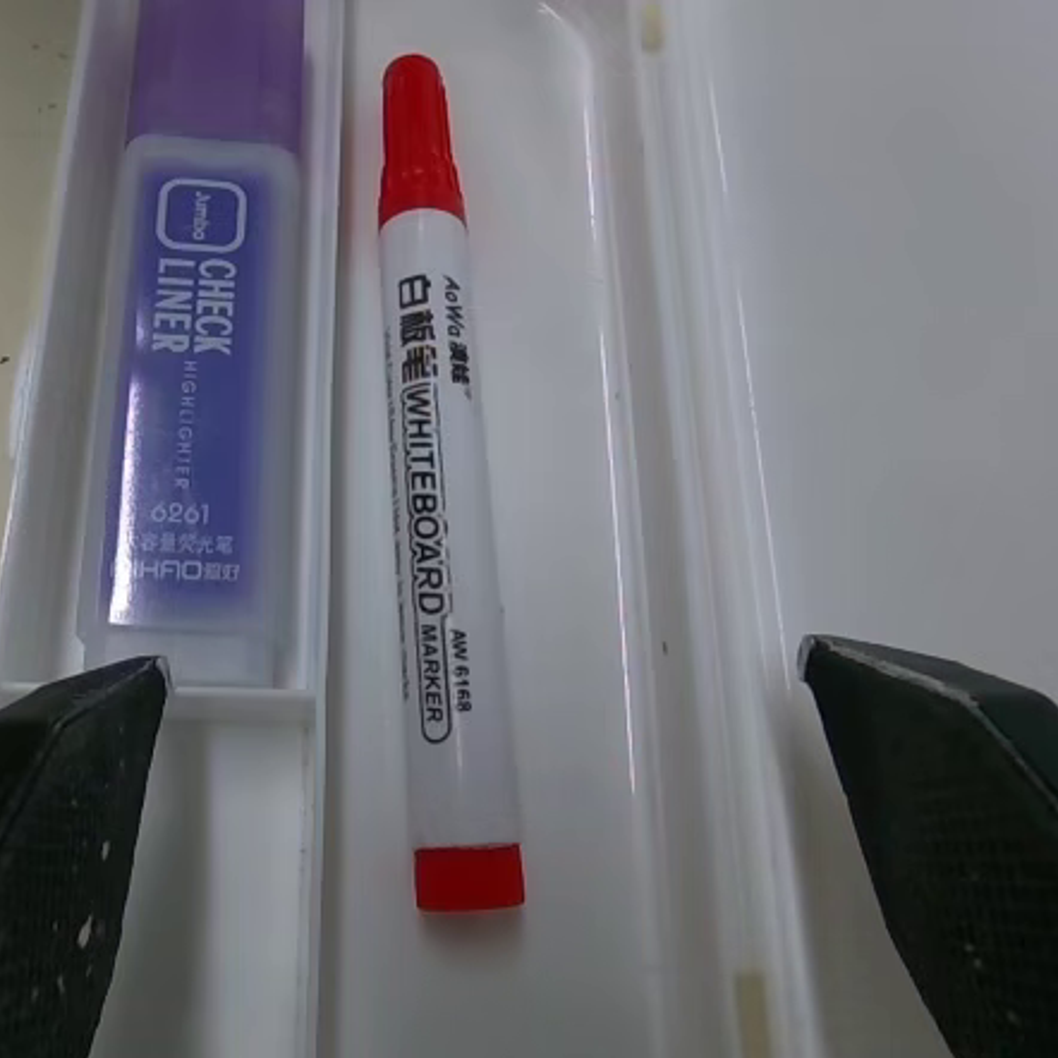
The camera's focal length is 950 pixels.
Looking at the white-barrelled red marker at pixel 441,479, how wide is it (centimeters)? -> The white-barrelled red marker at pixel 441,479: about 1.3cm.
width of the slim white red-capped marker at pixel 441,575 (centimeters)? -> 1.3cm, roughly.
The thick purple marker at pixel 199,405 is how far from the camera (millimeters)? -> I'd say 122mm.
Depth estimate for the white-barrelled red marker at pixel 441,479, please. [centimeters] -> Roughly 12.6cm.
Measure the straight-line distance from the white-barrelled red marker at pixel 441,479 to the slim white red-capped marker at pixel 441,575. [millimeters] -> Somewhere around 13mm.
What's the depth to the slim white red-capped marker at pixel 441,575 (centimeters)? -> 12.3cm, roughly.
